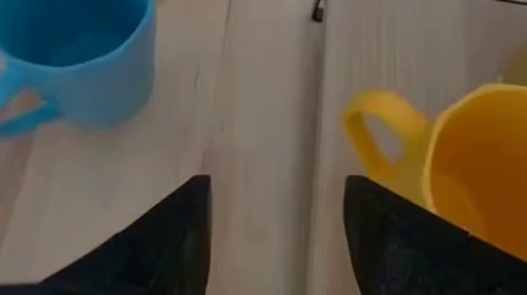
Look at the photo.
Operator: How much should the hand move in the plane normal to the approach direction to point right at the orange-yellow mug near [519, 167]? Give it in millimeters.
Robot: Shift 117 millimeters to the right and 39 millimeters down.
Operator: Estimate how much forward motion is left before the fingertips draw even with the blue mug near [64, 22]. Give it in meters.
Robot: I'd say 0.205 meters.
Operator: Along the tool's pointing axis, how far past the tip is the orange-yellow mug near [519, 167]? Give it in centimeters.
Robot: Around 10.0 centimeters to go.
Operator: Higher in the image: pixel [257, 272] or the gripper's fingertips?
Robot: The gripper's fingertips are higher in the image.
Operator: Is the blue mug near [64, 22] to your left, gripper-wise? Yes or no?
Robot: Yes.
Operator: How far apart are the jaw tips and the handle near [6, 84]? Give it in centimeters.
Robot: Looks like 17.5 centimeters.
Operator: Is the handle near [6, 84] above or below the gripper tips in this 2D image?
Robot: The handle near [6, 84] appears above the gripper tips in the 2D image.
